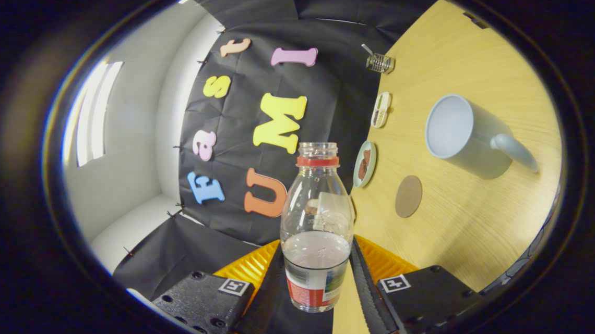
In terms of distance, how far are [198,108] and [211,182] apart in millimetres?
680

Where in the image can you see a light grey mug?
[466,134]

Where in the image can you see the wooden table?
(461, 239)

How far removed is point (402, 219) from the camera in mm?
310

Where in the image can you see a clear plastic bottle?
[317, 223]

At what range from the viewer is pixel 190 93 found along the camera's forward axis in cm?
114.1

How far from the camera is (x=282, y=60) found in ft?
2.904

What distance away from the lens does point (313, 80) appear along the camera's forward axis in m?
0.860

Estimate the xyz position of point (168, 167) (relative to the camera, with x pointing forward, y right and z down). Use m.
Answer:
(1.381, -1.327, -0.015)

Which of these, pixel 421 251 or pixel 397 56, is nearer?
pixel 421 251

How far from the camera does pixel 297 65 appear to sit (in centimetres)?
86.9

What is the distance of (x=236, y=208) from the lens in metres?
1.116

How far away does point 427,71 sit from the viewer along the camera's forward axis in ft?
0.949

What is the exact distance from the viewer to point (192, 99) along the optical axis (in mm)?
1140

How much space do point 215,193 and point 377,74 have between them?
140.3cm

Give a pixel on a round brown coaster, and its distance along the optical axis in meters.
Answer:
(409,196), 0.311 meters

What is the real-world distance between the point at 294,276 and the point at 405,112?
0.551 m

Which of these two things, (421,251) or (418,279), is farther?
(421,251)

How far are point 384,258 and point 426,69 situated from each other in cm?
53.2

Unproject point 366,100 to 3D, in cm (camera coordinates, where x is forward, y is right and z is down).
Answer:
(80.1, 36.1, -41.3)

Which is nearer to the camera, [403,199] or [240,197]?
[403,199]
